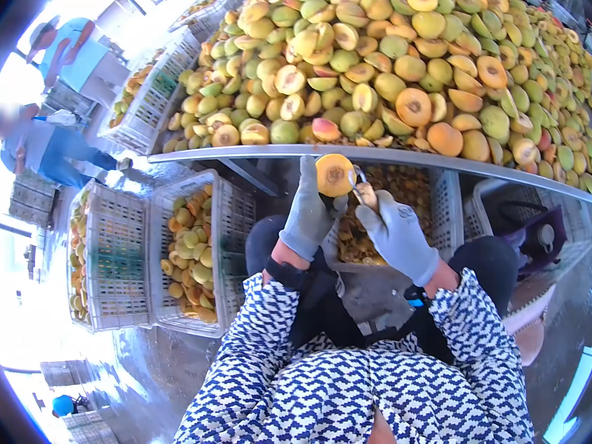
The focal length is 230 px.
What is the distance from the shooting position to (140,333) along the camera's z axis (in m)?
0.96

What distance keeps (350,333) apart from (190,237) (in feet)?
1.79

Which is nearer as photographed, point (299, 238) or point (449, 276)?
point (449, 276)

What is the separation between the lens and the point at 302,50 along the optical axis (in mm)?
346

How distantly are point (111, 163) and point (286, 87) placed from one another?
1.59 metres

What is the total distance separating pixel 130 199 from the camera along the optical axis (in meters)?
0.71

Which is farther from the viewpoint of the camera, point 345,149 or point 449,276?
point 345,149

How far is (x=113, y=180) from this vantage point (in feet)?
4.37

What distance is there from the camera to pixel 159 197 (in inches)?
30.82

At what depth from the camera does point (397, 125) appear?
339mm

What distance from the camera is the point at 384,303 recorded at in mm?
678

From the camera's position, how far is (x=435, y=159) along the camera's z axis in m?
0.32

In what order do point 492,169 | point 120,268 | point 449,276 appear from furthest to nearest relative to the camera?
point 120,268, point 492,169, point 449,276

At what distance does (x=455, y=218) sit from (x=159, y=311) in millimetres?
964

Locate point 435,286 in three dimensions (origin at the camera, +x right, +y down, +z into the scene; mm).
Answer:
(169, 81, 234)

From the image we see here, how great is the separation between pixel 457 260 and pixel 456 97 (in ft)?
0.96

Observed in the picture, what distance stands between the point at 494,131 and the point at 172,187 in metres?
0.95

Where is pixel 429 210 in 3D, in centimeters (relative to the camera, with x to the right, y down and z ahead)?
(44.3, -3.7, 66.4)

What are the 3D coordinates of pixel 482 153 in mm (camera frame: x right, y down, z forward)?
(332, -124, 292)

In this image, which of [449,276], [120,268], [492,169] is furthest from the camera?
[120,268]

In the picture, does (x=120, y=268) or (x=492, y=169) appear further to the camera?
(x=120, y=268)

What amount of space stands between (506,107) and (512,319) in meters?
0.50

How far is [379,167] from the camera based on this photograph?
2.470ft
